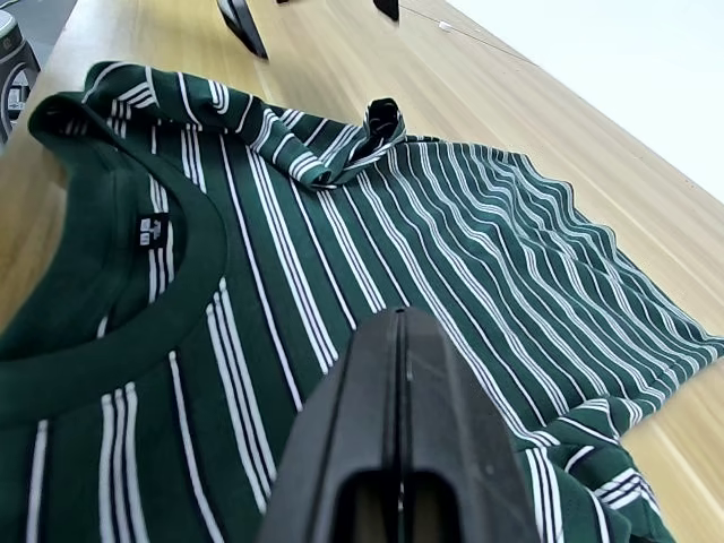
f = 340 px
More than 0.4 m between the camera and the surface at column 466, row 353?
Nope
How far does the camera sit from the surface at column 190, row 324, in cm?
Approx. 14.9 cm
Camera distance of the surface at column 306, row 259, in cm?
Approx. 19.5 cm
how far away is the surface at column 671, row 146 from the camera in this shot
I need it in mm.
Approx. 660 mm
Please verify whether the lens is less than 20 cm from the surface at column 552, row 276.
Nope
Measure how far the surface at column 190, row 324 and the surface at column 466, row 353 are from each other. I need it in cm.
Approx. 14.3 cm
